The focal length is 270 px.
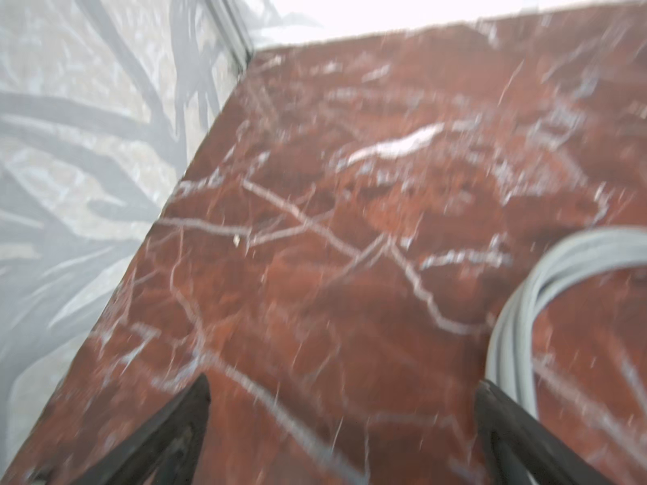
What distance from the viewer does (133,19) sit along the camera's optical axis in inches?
11.97

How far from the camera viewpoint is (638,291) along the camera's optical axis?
138mm

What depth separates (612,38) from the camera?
0.751 feet

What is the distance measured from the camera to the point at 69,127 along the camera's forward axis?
0.860 feet

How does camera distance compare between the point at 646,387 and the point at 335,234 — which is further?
the point at 335,234

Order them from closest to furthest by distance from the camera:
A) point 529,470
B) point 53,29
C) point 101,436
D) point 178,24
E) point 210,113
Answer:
point 529,470 < point 101,436 < point 53,29 < point 178,24 < point 210,113

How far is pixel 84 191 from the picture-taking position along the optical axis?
0.903ft

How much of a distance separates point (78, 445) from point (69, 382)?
0.04 meters

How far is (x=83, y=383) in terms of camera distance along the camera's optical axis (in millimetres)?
206

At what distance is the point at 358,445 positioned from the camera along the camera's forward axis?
14.2cm

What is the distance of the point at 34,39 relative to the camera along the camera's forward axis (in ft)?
0.78

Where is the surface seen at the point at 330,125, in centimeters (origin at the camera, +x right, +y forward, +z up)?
(0.8, 27.3, 10.9)

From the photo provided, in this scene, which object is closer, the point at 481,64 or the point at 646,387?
the point at 646,387

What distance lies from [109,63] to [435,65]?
0.33m

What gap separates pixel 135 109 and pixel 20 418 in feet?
0.91

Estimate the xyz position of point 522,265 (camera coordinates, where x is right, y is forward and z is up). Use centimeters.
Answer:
(12.3, 16.0, -1.3)

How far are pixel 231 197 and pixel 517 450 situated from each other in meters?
0.25
